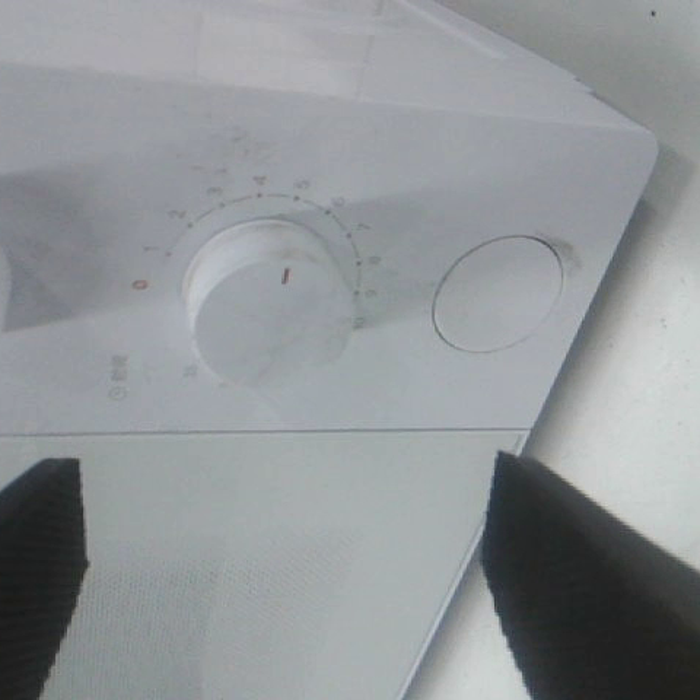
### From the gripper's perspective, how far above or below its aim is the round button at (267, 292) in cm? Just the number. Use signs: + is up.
2.2

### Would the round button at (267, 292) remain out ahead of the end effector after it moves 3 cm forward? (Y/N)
Y

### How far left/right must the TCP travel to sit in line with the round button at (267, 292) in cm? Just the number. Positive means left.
0.2

